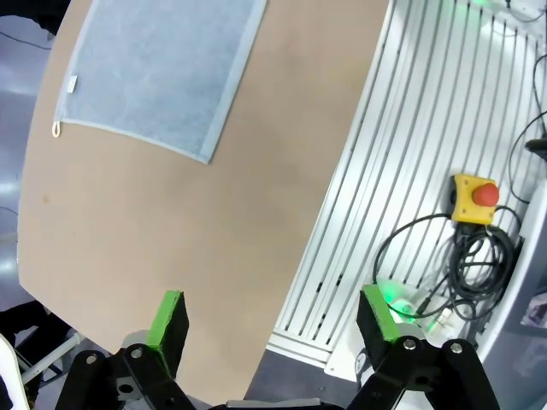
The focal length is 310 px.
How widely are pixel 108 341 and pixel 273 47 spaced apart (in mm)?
609

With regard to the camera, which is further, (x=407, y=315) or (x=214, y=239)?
(x=407, y=315)

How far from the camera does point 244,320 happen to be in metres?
0.460

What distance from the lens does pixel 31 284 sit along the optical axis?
21.92 inches

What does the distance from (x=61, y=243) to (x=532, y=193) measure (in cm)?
95.1

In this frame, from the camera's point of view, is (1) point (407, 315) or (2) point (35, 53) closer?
(1) point (407, 315)

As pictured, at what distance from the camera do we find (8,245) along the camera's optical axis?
1.757 m

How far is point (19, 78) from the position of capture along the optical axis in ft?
4.999

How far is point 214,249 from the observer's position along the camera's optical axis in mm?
451

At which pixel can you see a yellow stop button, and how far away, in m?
(476, 196), 0.426 m

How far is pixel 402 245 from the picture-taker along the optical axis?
53.4 centimetres

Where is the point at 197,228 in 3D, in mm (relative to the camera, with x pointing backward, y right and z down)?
(-451, -110, 27)

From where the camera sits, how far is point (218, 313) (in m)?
0.466

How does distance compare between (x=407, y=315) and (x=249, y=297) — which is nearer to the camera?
(x=249, y=297)

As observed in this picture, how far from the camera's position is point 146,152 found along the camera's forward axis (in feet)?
1.468

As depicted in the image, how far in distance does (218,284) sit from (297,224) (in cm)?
15.5

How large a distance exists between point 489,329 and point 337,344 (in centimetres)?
31.9

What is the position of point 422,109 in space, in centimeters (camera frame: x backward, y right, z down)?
(-49.0, 26.9, -18.0)
